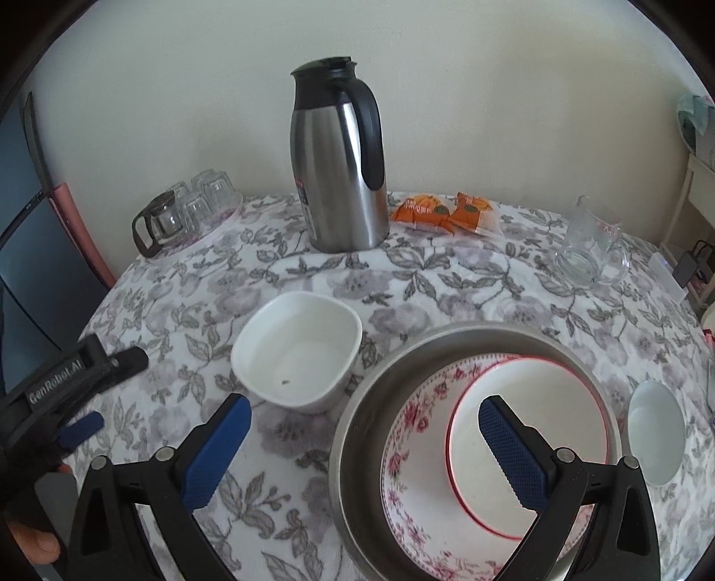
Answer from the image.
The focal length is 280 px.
foreground pick, the spot at (201, 185) vs the spot at (371, 354) ... The spot at (371, 354).
measured depth of the spot at (532, 275) ... 31.4 centimetres.
distance from camera to the spot at (260, 239) ... 44.3 centimetres.
the spot at (144, 187) z distance from camera ... 59.0 centimetres.
